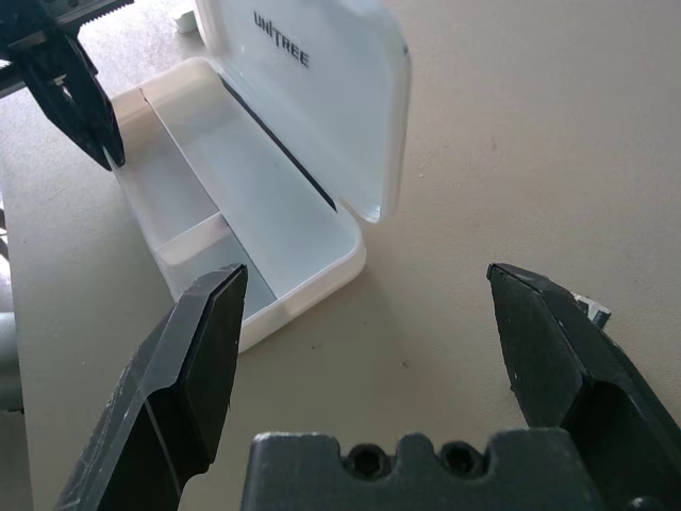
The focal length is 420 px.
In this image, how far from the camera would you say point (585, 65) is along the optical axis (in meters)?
0.234

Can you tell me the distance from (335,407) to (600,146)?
17.1cm

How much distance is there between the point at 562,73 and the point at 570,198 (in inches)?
3.74

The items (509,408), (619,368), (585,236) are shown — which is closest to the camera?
(619,368)

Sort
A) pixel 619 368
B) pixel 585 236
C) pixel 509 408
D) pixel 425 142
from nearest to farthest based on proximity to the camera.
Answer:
1. pixel 619 368
2. pixel 509 408
3. pixel 585 236
4. pixel 425 142

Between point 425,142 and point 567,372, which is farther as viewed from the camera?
point 425,142

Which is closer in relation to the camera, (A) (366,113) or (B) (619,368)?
(B) (619,368)

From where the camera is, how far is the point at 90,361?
0.176 m

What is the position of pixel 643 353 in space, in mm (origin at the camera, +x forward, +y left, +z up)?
(139, -104, -34)

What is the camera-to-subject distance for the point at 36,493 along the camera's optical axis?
146mm

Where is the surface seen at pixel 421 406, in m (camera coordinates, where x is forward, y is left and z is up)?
(0.141, -0.030, -0.051)

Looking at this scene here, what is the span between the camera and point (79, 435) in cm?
15.6

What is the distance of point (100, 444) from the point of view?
0.066m

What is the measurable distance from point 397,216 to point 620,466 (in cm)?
13.6

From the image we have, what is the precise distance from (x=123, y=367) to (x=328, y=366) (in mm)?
86

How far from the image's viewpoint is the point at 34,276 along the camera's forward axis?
214mm

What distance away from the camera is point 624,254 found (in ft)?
0.530

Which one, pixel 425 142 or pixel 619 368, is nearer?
pixel 619 368

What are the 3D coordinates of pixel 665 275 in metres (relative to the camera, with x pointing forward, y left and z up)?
(0.153, -0.123, -0.008)

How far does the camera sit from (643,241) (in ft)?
0.536

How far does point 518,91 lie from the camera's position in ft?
0.754

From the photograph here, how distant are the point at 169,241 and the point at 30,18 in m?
0.140

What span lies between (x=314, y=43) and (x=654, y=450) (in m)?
0.155
